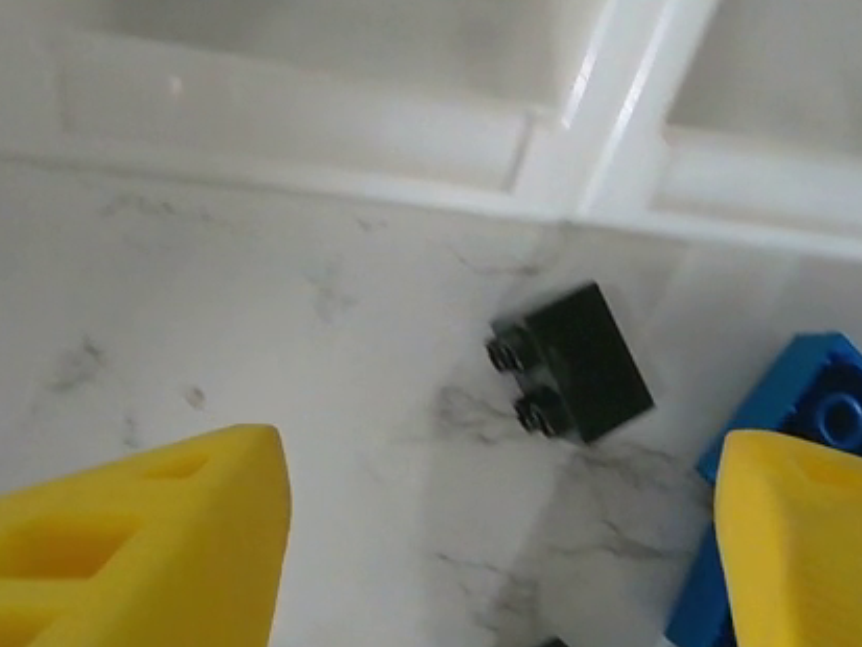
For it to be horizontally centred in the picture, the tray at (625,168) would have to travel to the left.
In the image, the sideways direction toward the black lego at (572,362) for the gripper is right.
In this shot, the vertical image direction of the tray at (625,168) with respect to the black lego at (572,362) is up.
